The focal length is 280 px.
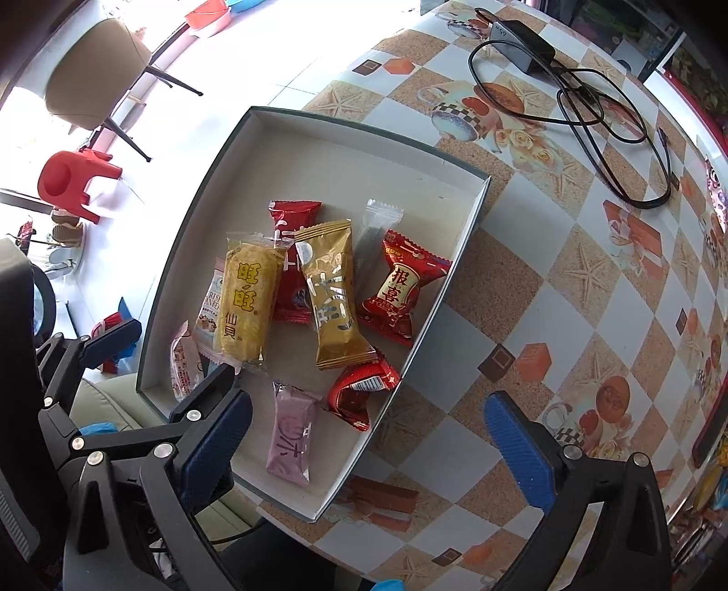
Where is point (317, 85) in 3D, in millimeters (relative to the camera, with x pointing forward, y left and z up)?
(788, 185, 840)

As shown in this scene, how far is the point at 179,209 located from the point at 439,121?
105.9 cm

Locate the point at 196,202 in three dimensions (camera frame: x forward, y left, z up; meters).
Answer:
(0.189, 0.141, 0.090)

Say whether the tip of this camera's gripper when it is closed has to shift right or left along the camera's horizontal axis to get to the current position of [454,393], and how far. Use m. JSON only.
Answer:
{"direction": "right", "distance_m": 0.063}

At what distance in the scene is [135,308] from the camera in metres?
0.898

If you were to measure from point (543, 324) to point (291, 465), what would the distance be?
0.224 m

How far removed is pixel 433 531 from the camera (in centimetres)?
19.2

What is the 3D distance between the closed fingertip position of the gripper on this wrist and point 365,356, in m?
0.044

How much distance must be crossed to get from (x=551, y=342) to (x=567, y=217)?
4.09 inches

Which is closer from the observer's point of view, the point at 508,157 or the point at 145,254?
the point at 508,157

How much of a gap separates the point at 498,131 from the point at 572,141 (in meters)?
0.082

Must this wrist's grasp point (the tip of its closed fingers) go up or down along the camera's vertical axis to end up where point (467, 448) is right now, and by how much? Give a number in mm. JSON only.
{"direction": "down", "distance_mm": 71}

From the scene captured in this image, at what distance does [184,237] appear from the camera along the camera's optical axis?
19.4 cm

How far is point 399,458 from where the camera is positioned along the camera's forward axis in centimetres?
19.8

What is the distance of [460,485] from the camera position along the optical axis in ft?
0.624

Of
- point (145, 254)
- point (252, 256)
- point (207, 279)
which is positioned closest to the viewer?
point (252, 256)

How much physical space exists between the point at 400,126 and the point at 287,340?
0.196m

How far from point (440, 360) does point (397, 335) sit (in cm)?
4.2

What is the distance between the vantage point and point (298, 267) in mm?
185

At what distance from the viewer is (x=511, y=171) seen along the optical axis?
7.28 inches

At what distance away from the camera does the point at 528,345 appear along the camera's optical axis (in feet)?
0.605

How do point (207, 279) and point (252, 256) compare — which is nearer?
point (252, 256)

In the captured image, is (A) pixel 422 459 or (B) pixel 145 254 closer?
(A) pixel 422 459

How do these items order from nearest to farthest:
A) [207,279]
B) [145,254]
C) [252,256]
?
[252,256]
[207,279]
[145,254]

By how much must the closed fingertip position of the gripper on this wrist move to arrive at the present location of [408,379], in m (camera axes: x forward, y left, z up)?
(0.069, -0.029, -0.014)

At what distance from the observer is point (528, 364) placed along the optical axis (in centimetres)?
18.4

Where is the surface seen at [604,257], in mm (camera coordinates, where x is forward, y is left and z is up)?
(172, -201, 45)
